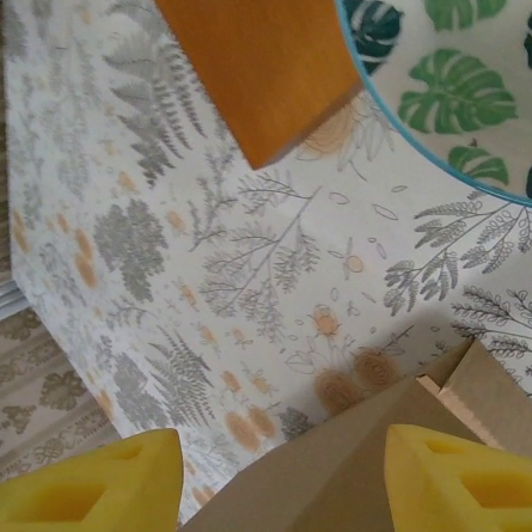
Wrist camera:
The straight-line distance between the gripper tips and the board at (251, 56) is 16 centimeters.
